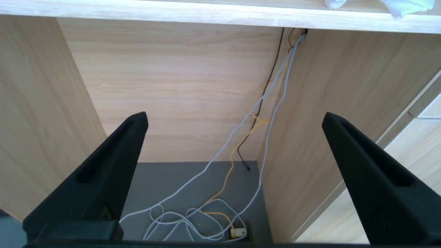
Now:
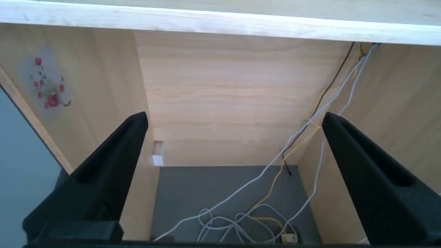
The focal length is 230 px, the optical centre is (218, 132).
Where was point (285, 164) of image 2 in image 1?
[242, 159]
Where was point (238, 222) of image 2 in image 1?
[188, 217]
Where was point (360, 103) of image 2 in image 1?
[293, 96]
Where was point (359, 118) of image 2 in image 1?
[293, 111]
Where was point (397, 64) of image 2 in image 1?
[315, 55]
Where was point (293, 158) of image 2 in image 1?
[251, 154]
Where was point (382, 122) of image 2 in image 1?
[306, 114]
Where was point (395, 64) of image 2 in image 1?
[313, 55]
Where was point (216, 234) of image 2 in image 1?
[165, 229]
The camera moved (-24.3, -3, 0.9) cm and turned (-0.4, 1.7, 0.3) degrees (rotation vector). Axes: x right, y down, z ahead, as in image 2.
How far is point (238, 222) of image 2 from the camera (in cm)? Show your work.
Match in image 1: (188, 217)
Lens distortion: small
Corrected for the turn = (188, 217) rotated by (0.4, -1.7, -0.3) degrees = (182, 216)
Shift in x = 182 - 238 = -56 px
Pixels from centre = 182 - 218 = -36 px
Depth = (focal length * move right - pixels from centre * move ahead) / shift = (230 * (-24.3) - (-36) * 0.9) / (-56) = (-5589 - (-32.4)) / (-56) = -5556.6 / (-56) = 99.2 cm
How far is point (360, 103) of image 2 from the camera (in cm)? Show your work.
Match in image 1: (293, 96)
Lens distortion: small
Corrected for the turn = (293, 96) rotated by (0.4, -1.7, -0.3) degrees = (285, 94)
Shift in x = 285 - 360 = -75 px
Pixels from centre = 285 - 218 = 67 px
Depth = (focal length * move right - pixels from centre * move ahead) / shift = (230 * (-24.3) - 67 * 0.9) / (-75) = (-5589 - 60.3) / (-75) = -5649.3 / (-75) = 75.3 cm
